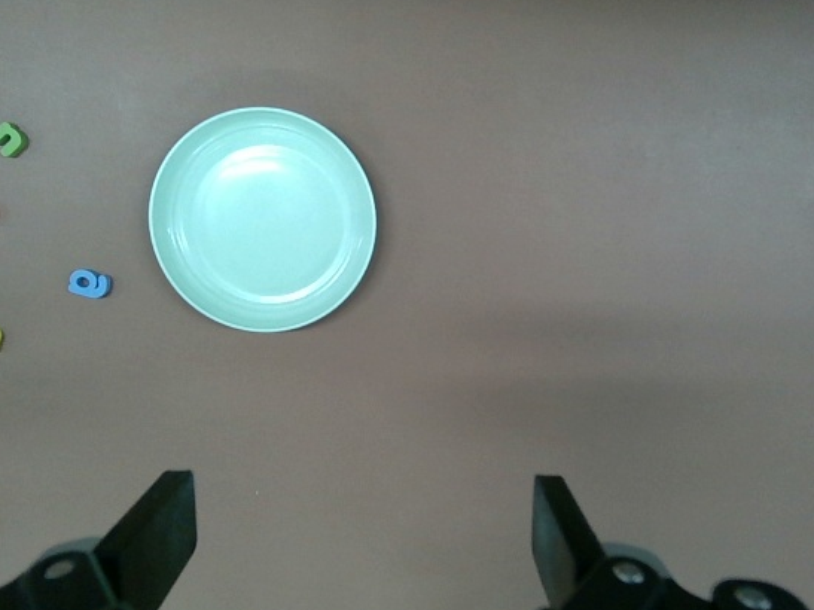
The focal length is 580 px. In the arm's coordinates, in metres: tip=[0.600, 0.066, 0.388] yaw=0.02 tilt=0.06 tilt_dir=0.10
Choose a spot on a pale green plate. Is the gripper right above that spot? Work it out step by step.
Pale green plate: pixel (264, 217)
Going straight down, the gripper lands at: (367, 295)
Gap right in the image ≈ -0.094 m
Gap up in the image ≈ 0.075 m
Image right, in the arm's axes = (cos(yaw), sin(yaw)) = (cos(0.02), sin(0.02)) = (1.000, 0.020)
Image up, in the arm's axes = (-sin(yaw), cos(yaw)) = (-0.020, 1.000)
Move = gap right × image right + gap up × image up = -0.094 × (1.000, 0.020) + 0.075 × (-0.020, 1.000) = (-0.096, 0.073) m
New position = tip + move = (0.600, 0.066) + (-0.096, 0.073) = (0.504, 0.139) m
Distance to move = √((-0.096)² + 0.073²) = 0.121 m
Lined up (within 0.02 m)? 0.121 ≥ 0.02, so no
